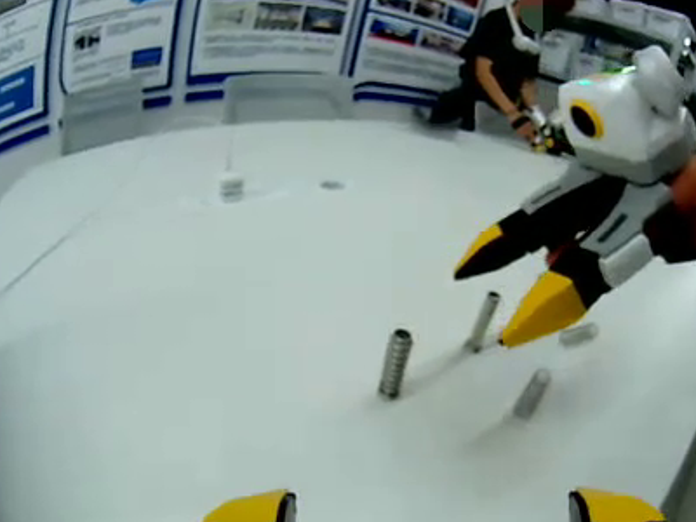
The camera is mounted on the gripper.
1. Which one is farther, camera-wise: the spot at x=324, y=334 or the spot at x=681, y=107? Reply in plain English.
The spot at x=324, y=334 is further.
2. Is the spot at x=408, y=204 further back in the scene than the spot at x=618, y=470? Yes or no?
Yes
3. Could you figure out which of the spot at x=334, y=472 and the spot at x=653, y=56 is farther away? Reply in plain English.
I'd go with the spot at x=334, y=472.
